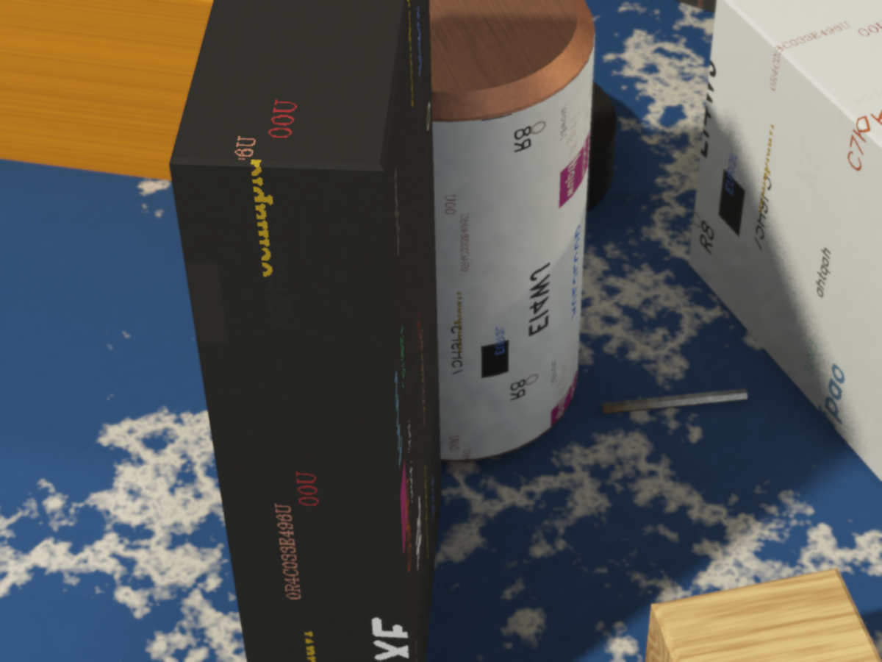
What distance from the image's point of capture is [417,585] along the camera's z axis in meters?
0.40

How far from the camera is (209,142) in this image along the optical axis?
298mm

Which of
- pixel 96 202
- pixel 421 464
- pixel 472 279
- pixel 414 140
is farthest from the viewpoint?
pixel 96 202

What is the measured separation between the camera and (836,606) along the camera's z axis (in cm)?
40.2

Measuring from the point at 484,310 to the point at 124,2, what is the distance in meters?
0.16

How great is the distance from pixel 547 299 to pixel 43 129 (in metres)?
0.20

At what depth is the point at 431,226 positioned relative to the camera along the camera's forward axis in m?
0.41

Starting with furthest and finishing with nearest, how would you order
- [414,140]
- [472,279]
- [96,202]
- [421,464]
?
[96,202], [472,279], [421,464], [414,140]

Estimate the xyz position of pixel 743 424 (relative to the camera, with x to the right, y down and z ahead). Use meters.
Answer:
(0.081, 0.025, 0.498)

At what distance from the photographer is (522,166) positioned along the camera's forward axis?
1.373ft

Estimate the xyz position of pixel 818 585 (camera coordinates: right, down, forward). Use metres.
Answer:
(0.083, 0.056, 0.406)

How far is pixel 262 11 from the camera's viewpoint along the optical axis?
32.3cm

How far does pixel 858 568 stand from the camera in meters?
0.46

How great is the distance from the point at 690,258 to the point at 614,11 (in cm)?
12.9

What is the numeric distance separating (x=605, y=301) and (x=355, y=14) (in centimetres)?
22.4

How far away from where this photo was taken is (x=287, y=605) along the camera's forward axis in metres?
0.38

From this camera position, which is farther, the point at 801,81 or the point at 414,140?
the point at 801,81

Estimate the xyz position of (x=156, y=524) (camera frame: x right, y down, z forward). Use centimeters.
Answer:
(-7.3, 5.0, 47.6)

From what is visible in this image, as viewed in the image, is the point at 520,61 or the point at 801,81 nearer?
the point at 520,61

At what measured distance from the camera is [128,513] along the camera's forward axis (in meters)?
0.48

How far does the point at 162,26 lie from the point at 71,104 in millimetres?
47

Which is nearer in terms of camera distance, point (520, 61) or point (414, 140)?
point (414, 140)

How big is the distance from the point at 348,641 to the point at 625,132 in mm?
251
